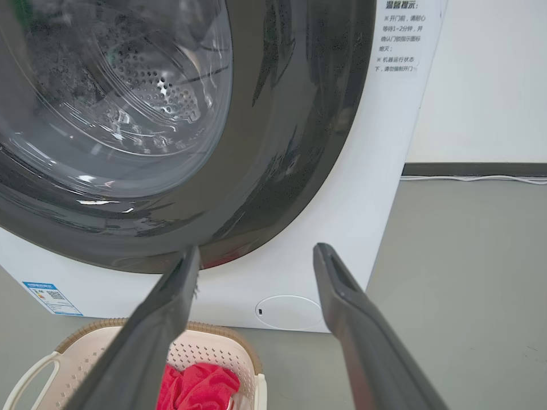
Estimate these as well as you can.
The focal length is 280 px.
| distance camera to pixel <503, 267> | 62 centimetres. |
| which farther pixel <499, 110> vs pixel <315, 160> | Pixel <499, 110>. |
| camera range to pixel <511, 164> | 89 centimetres. |
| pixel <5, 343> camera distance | 52 centimetres. |
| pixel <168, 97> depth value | 28 centimetres. |
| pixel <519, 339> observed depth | 49 centimetres. |
